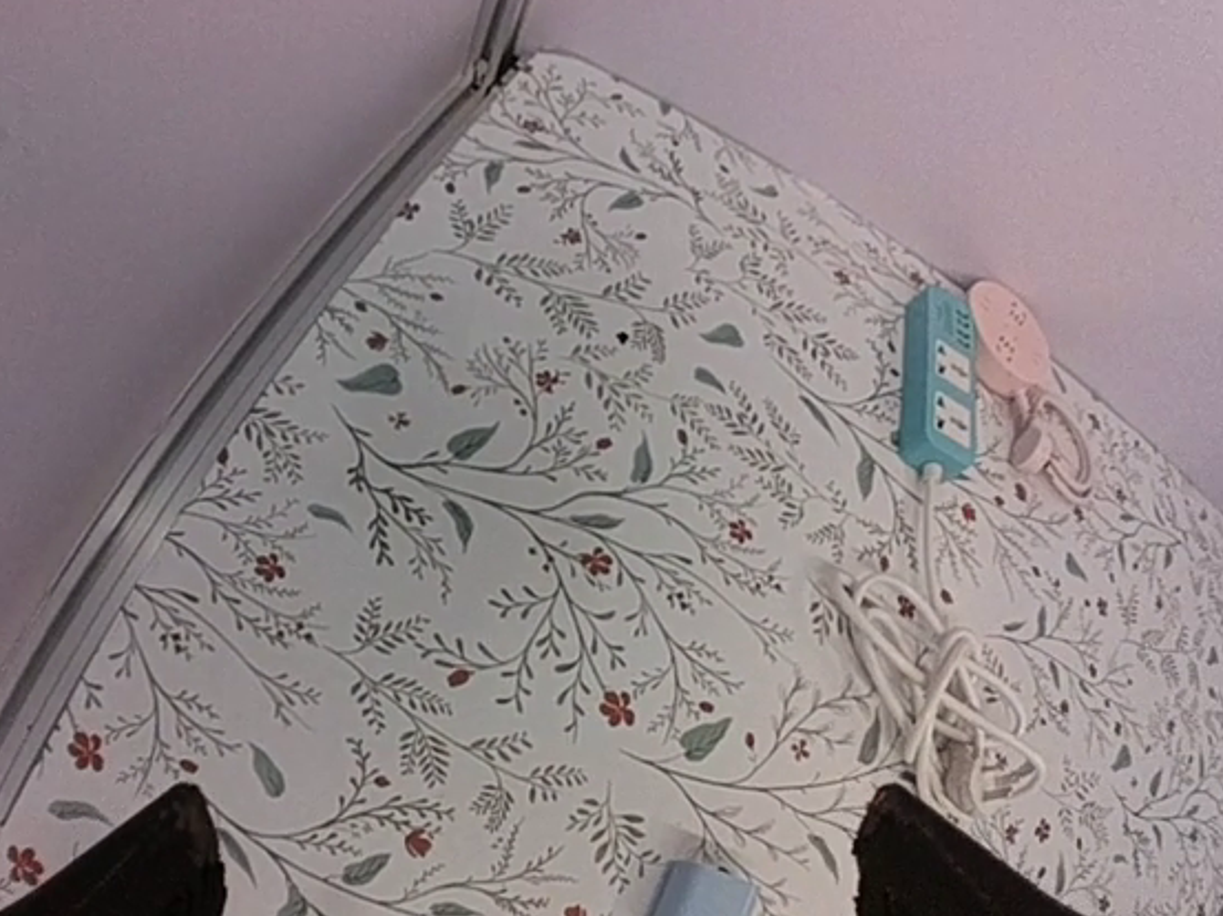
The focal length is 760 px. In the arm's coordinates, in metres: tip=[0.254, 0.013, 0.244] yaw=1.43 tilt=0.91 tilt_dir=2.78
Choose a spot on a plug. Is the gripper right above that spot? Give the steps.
Plug: pixel (702, 912)
Going straight down, the gripper lands at: (386, 799)
Error right in the image ~ 0.141 m
Error up in the image ~ -0.055 m
Image right, in the arm's axes = (cos(yaw), sin(yaw)) = (cos(1.43), sin(1.43)) = (0.140, 0.990)
Image up, in the arm's axes = (-sin(yaw), cos(yaw)) = (-0.990, 0.140)
Move = error right * image right + error up * image up = 0.141 * (0.140, 0.990) + (-0.055) * (-0.990, 0.140) = (0.074, 0.132) m
Target = tip + move = (0.254, 0.013) + (0.074, 0.132) = (0.328, 0.145) m
Length of the move = sqrt(0.074**2 + 0.132**2) = 0.151 m
Lined up (within 0.02 m)? 0.151 >= 0.02, so no
